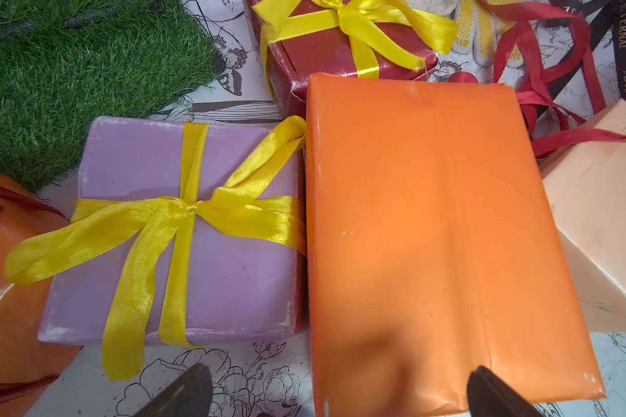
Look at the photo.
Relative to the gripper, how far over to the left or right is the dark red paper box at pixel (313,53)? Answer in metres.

left by 0.022 m

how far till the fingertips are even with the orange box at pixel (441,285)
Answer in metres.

~0.042 m

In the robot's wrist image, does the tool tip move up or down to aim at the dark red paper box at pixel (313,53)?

up

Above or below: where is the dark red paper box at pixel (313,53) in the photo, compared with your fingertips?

above

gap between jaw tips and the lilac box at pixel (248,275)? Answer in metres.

~0.082 m

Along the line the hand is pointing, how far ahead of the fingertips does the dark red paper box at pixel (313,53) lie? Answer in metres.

~0.182 m

